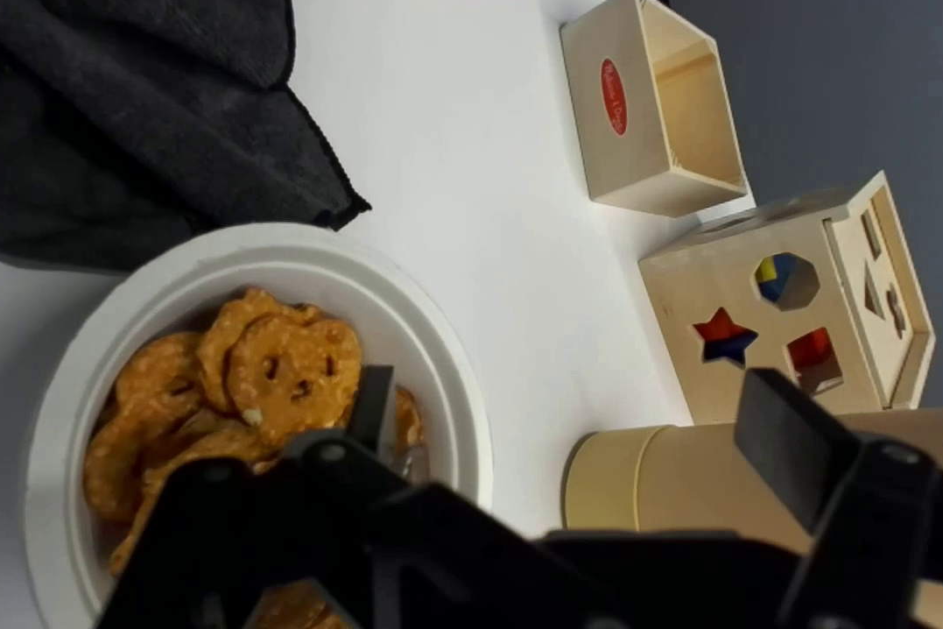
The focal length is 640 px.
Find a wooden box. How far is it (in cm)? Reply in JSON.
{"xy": [785, 288], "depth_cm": 45.0}
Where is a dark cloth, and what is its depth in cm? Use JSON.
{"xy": [97, 128], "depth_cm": 21.5}
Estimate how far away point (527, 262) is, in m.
0.388
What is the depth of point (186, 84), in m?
0.250
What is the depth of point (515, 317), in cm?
37.1
